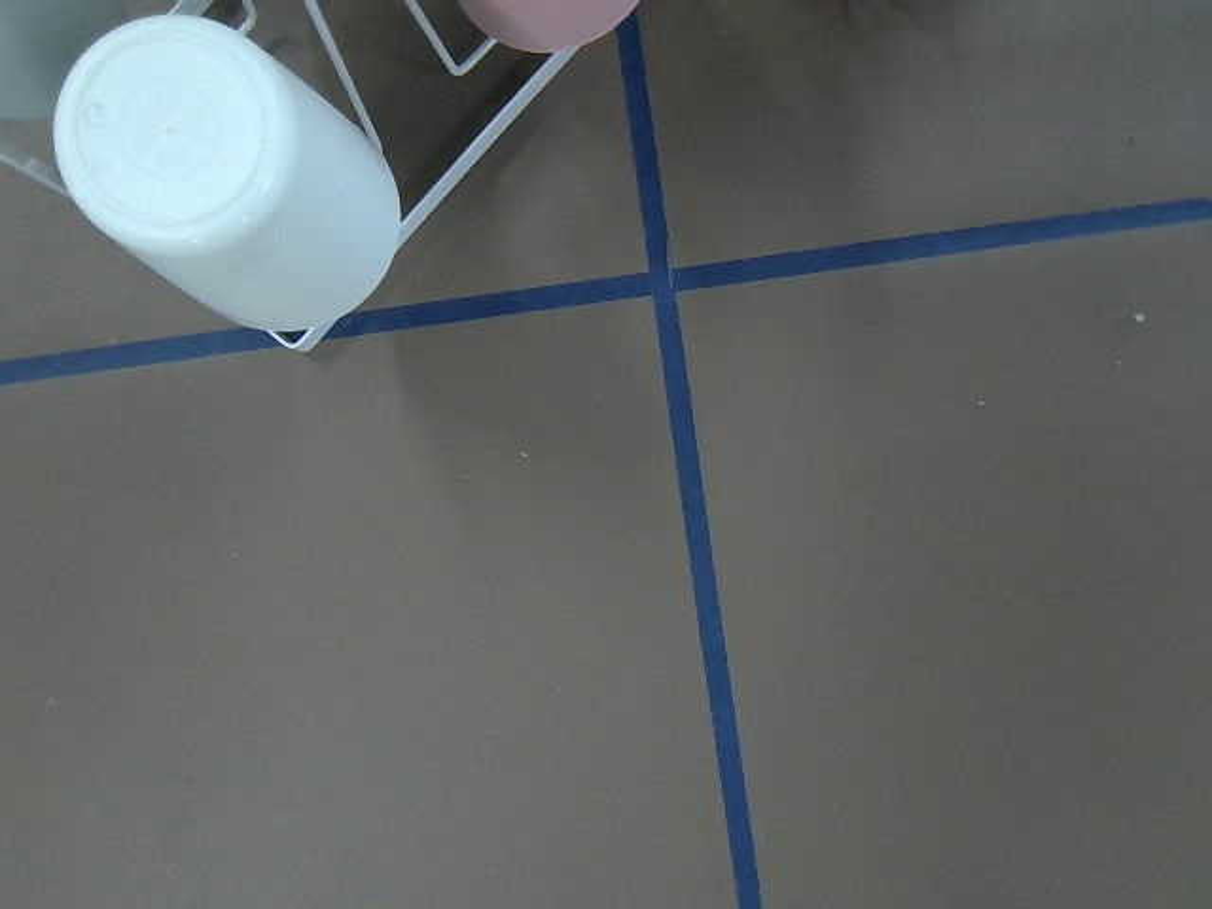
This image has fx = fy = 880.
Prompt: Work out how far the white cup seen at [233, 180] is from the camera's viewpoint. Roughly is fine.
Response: 21 centimeters

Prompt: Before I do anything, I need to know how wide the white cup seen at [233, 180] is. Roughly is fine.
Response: 6 centimeters

